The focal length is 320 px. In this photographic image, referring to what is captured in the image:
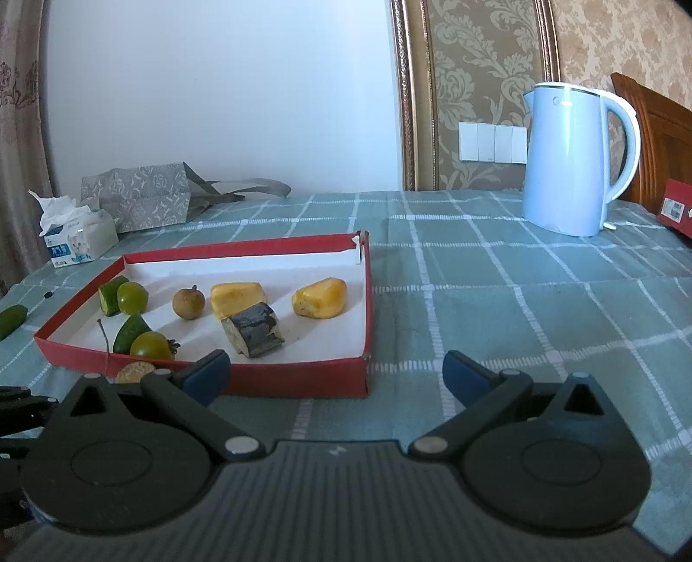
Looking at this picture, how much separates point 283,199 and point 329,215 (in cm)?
16.5

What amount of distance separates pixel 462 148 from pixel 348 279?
0.513m

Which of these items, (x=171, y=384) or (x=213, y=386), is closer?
(x=171, y=384)

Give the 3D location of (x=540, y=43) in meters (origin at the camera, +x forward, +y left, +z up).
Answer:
(0.497, -0.484, 0.547)

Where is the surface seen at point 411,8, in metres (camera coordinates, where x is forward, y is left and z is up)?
(0.507, -0.163, 0.576)

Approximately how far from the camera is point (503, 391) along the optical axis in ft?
0.241

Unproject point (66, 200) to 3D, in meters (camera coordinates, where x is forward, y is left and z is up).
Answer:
(0.424, 0.492, 0.135)

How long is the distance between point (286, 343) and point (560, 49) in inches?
36.06

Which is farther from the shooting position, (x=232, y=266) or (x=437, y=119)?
(x=437, y=119)

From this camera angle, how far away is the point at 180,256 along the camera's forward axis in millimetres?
362

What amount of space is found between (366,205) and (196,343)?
1.313ft

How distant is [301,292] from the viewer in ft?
0.879

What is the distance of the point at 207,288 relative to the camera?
32.8 centimetres

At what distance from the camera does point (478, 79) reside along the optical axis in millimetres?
571

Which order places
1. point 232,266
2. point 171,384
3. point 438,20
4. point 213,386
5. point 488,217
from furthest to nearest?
point 438,20, point 488,217, point 232,266, point 213,386, point 171,384

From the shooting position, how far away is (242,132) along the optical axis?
0.763 m

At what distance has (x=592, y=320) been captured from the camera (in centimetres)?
22.3

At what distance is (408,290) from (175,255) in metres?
0.276

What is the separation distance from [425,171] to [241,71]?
533 mm

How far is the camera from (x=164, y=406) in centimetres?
6.7

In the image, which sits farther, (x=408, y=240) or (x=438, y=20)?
(x=438, y=20)

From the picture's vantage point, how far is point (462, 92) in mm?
591

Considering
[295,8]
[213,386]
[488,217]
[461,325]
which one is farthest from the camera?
[295,8]
